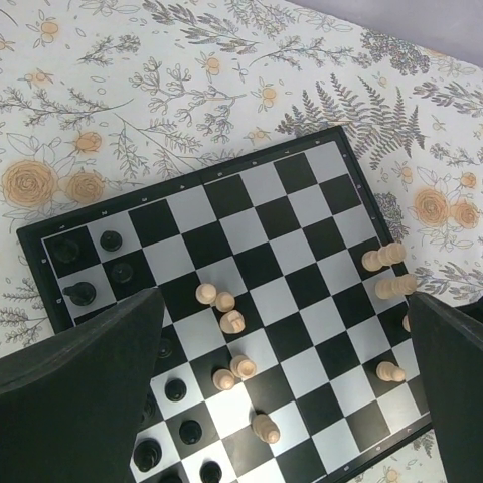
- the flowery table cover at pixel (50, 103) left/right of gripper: left
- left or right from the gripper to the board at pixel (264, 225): left
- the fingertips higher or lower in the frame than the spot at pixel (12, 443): higher
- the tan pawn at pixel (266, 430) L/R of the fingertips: left
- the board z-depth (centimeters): 36.6
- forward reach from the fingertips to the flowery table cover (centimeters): 23.6
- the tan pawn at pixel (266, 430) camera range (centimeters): 30.7
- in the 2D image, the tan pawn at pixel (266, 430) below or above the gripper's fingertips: below
